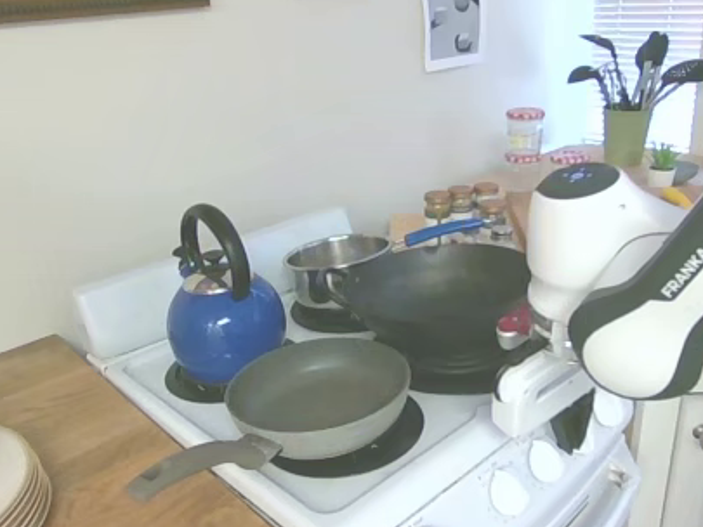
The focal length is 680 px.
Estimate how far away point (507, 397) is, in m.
0.65
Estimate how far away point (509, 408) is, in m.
0.65
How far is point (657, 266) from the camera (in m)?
0.46
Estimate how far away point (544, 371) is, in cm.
64.7
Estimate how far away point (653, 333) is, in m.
0.47
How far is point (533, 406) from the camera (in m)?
0.66
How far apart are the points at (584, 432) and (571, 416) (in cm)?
4.4
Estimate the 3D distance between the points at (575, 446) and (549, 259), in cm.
27.5
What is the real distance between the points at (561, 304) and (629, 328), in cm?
13.3
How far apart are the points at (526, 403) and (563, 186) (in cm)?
21.4
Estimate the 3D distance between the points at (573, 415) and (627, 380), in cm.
24.1
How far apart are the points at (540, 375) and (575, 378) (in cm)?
5.9
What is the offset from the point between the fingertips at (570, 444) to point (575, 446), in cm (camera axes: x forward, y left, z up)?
-1.6, -0.1, 0.2
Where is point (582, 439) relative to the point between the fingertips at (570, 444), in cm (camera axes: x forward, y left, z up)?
-1.4, -0.9, 0.9
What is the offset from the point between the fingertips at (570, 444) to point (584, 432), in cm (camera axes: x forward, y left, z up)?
-1.8, -0.9, 1.8
